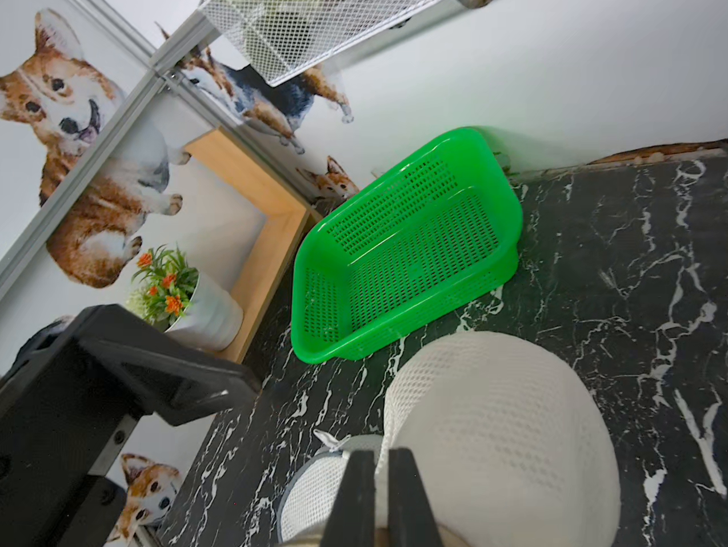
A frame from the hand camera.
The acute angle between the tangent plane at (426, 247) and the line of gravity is 88 deg.
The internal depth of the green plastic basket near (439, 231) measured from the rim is 9.3 cm.
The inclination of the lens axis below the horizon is 39 deg.
